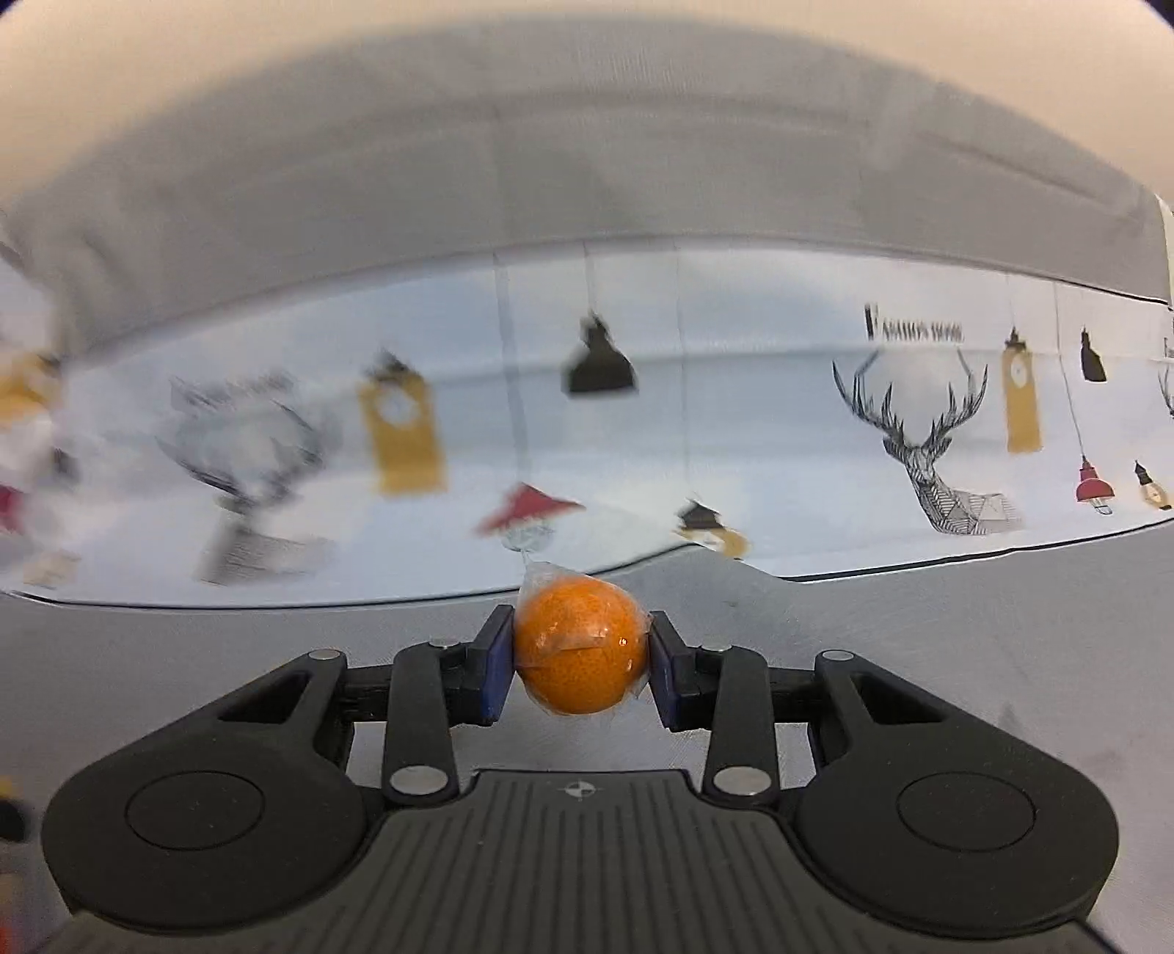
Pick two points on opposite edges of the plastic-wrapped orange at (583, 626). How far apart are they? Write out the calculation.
True span ≈ 3.2 cm
Opposite edges: (558, 714), (598, 579)
Span in pixels = √((598 − 558)² + (714 − 579)²) = 141 px
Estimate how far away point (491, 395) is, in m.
0.424
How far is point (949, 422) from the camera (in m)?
0.426
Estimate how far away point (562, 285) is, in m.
0.396
